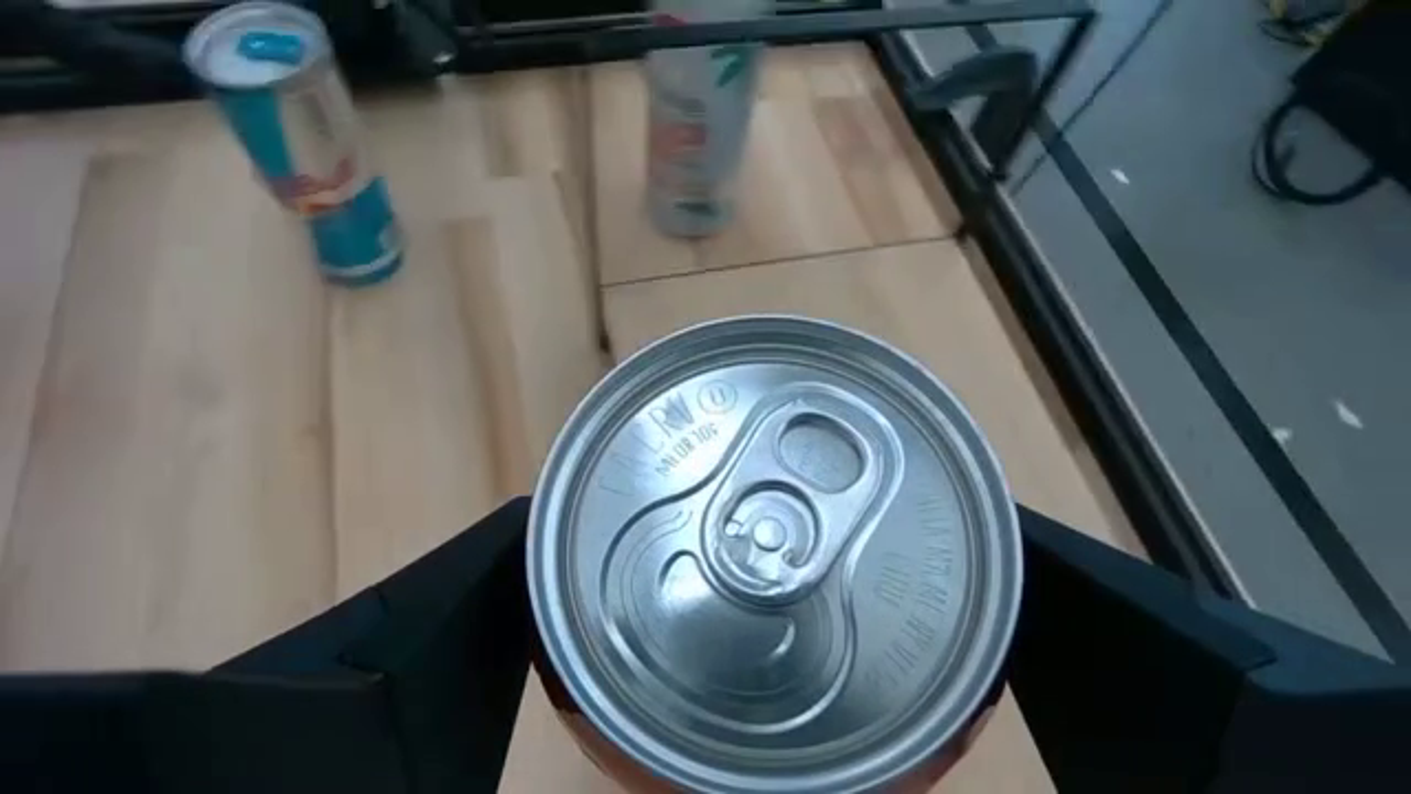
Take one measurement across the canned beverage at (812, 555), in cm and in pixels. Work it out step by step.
Actual size ≈ 5.4 cm
Edge pixels: (528, 555), (1019, 555)
Size in pixels = 1019 - 528 = 491 px
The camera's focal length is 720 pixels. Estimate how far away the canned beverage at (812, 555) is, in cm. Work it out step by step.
Distance = focal length × actual size / size in pixels = 720 × 5.4 / 491 = 7.9 cm
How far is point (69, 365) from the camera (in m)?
0.362
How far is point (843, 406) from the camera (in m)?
0.086
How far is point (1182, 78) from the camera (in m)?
2.009
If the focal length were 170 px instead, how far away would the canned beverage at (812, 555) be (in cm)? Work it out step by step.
Distance = focal length × actual size / size in pixels = 170 × 5.4 / 491 = 1.9 cm
